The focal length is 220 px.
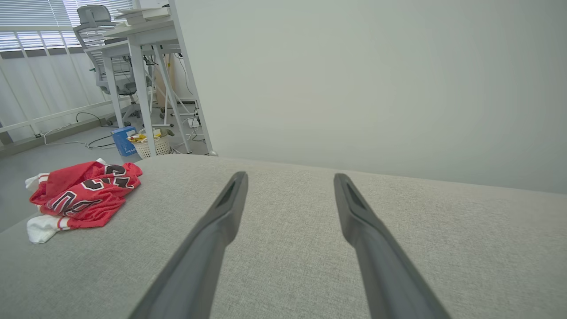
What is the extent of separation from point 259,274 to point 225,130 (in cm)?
66.8

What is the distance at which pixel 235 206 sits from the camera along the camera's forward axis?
9.0cm

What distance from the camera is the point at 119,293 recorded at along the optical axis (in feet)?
0.785

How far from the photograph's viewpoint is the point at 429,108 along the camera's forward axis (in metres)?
0.515

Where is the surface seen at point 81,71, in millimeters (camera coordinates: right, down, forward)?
(-2379, -1032, 2461)

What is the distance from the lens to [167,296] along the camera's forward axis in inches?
2.18

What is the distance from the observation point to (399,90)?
1.718 feet

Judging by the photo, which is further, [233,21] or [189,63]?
[189,63]

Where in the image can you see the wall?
(376, 79)

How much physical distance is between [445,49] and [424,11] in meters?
0.092

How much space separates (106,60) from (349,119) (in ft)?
5.976

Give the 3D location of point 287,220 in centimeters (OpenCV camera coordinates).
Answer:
(0.6, 8.9, 31.1)

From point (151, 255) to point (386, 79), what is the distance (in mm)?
586

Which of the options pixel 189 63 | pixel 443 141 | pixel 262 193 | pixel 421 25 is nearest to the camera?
pixel 262 193

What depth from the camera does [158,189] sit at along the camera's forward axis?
42.7 centimetres

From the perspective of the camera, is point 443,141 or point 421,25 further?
point 443,141

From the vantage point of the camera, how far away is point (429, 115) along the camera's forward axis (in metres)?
0.521

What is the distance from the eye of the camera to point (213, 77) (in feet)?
2.440
